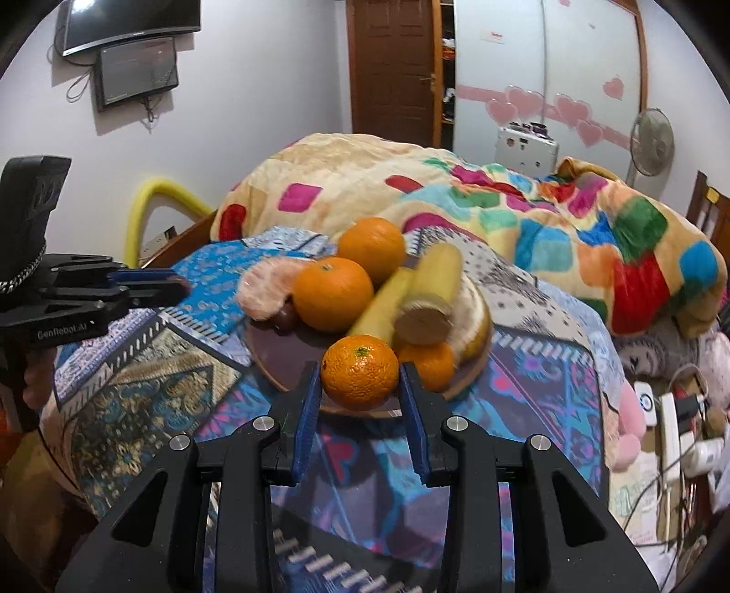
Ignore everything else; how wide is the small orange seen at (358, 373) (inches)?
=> 1.2 inches
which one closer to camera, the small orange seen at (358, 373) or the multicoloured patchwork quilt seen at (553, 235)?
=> the small orange
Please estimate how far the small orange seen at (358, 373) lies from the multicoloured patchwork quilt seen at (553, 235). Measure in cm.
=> 51.9 centimeters
